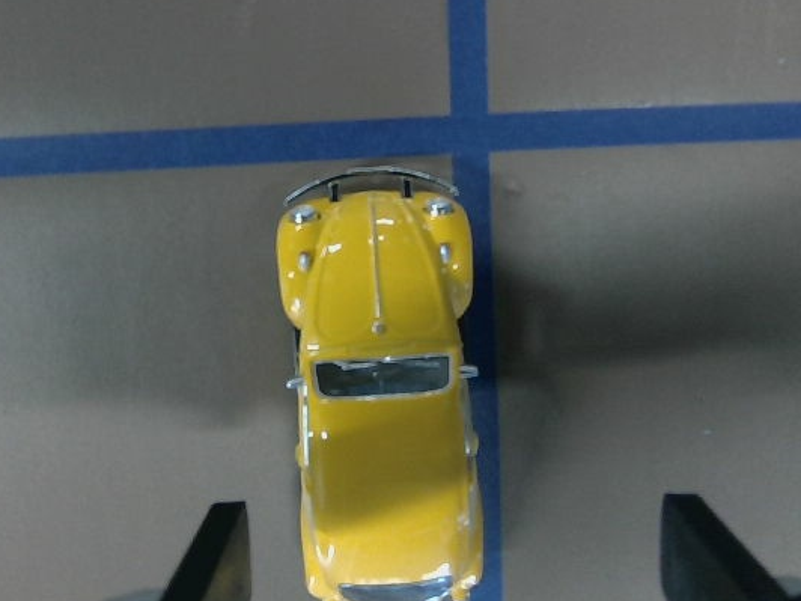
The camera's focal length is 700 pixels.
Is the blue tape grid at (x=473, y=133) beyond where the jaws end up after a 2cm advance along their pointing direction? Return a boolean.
true
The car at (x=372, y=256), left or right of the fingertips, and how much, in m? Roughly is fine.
left by 0.02m
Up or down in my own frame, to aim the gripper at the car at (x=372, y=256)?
up
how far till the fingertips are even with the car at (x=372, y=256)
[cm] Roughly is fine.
1cm
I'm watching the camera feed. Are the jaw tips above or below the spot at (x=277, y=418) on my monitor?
below
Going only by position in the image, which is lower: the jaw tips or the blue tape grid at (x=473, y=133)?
the jaw tips
